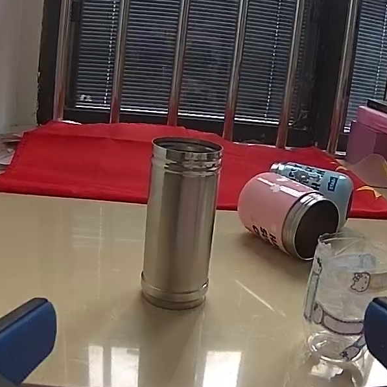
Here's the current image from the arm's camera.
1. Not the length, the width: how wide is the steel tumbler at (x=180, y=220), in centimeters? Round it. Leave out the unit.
6
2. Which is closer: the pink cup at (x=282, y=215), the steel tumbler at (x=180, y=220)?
steel tumbler
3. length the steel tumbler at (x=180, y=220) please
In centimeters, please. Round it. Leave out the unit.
16
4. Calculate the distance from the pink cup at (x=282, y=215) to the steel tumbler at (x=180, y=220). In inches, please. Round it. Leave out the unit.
7
